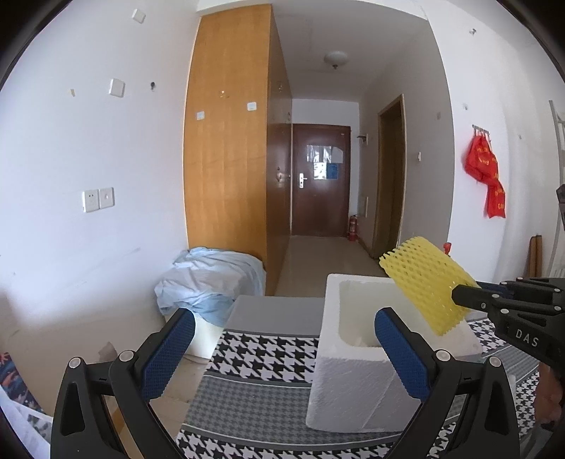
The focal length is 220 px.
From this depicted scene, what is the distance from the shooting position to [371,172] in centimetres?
289.9

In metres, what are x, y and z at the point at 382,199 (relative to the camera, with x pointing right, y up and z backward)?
(1.300, 0.605, -2.613)

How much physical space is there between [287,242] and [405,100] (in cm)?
243.2

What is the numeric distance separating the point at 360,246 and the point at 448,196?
2.247m

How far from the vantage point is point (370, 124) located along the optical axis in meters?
2.730

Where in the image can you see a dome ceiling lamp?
(335, 58)

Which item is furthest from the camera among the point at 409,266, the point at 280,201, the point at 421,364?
the point at 280,201

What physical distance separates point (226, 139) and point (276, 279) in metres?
1.327

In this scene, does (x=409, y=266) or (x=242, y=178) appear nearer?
(x=409, y=266)

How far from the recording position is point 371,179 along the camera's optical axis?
292.0cm

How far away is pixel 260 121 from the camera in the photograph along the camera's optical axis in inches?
47.69

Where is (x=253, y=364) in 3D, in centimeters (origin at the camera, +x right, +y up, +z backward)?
(-5.5, -20.9, -34.0)

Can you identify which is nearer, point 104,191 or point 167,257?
point 104,191

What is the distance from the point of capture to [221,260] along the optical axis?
135.3 cm

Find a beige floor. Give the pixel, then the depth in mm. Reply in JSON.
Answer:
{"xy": [318, 261], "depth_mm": 2804}

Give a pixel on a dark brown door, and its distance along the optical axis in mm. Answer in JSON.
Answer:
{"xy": [320, 184], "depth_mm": 3711}

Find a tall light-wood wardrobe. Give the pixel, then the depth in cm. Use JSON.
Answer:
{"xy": [226, 170], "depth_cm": 132.2}

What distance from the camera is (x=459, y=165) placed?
104.5 cm

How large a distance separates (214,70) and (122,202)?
1.101 m

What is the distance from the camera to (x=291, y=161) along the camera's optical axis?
11.904ft

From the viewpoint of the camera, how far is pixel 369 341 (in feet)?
1.046

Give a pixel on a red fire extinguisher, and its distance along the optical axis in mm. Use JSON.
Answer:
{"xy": [352, 228], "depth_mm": 3682}
